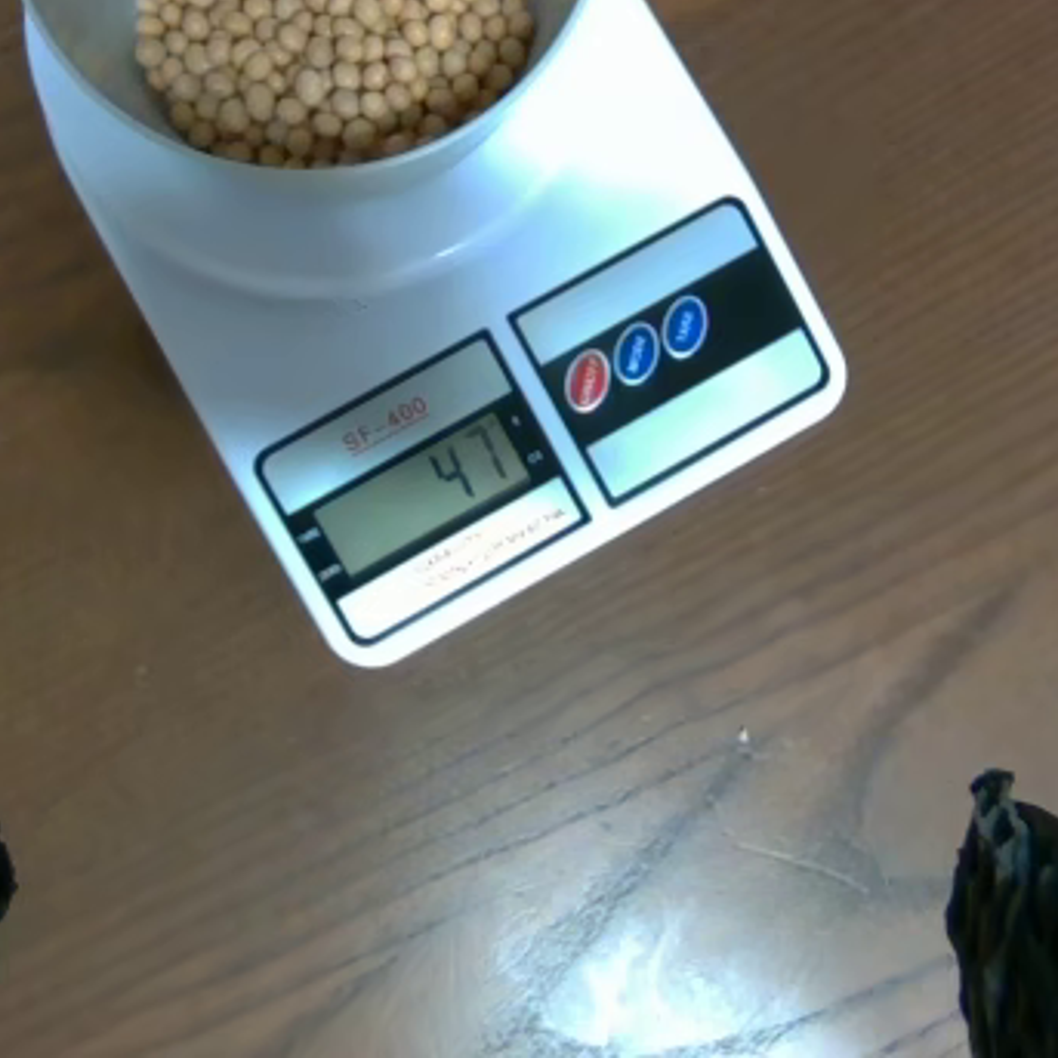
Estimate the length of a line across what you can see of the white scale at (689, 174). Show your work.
Real size ≈ 15.0 cm
Edges: (154, 331), (674, 48)
Size in the image = √((674 - 154)² + (331 - 48)²) = 592 px
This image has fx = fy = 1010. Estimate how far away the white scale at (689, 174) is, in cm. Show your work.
Depth = focal length × real size / size in the image = 1010 × 15.0 / 592 = 25.6 cm
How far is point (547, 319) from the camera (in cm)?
25.2
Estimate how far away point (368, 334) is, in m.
0.248
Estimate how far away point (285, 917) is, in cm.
25.9
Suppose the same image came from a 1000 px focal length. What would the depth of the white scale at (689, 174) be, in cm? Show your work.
Depth = focal length × real size / size in the image = 1000 × 15.0 / 592 = 25.3 cm
